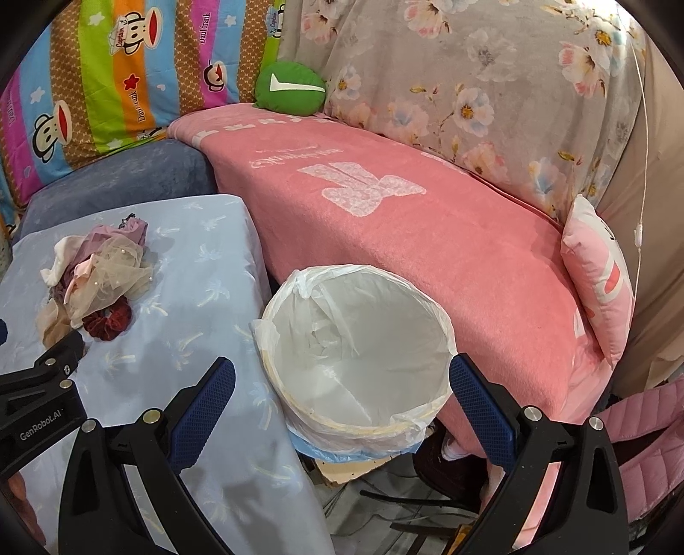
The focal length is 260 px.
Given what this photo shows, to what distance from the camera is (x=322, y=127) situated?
887 millimetres

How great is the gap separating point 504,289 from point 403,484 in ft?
2.712

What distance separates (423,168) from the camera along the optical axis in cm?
73.0

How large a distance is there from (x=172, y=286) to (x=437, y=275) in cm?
38.7

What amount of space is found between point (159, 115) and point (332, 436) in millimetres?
1235

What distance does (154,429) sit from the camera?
0.057m

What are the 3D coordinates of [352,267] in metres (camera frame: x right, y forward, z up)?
(0.013, 0.388, 0.030)

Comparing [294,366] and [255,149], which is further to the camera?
[255,149]

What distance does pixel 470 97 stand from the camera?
655 millimetres

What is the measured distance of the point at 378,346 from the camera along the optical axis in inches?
18.49

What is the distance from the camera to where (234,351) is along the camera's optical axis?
0.899 ft

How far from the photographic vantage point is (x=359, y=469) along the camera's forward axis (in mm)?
404

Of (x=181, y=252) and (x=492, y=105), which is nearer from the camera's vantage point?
(x=181, y=252)

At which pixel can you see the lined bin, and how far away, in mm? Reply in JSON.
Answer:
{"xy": [360, 354], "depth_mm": 503}

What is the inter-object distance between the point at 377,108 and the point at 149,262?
1.041m

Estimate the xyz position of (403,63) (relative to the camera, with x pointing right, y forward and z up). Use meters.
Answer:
(0.227, 0.720, 0.851)

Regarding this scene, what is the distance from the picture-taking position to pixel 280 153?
607mm

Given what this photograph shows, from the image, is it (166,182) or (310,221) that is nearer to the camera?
(310,221)
